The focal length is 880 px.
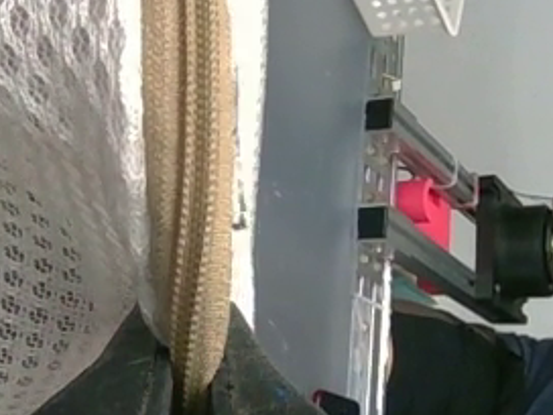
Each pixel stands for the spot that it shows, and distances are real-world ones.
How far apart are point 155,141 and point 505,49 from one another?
2.572 m

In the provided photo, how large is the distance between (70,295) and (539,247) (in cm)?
99.1

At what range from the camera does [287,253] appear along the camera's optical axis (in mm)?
699

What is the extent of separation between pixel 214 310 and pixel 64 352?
3.6 cm

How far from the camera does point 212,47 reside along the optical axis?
4.10 inches

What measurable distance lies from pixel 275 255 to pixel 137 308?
57.2 centimetres

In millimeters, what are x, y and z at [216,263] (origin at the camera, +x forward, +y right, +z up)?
(103, -7, -7)

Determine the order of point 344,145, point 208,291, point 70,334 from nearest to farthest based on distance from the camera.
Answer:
point 208,291 → point 70,334 → point 344,145

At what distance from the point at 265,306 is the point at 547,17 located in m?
2.115

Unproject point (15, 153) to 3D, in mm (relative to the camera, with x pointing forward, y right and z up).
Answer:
(115, -35, 7)

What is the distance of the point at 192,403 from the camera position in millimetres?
100

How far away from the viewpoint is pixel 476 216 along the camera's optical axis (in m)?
1.062

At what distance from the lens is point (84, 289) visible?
12.3 cm

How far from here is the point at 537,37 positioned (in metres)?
2.530

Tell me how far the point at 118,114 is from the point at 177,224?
0.015 metres

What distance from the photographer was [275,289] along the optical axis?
0.678 meters

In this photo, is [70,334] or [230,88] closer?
[230,88]

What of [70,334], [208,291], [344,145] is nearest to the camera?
[208,291]

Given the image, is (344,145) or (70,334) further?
(344,145)

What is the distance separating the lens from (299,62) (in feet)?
2.426

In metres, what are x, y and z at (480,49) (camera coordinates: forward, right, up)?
(2.572, 0.580, 0.453)

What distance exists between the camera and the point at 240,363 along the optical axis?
0.102m
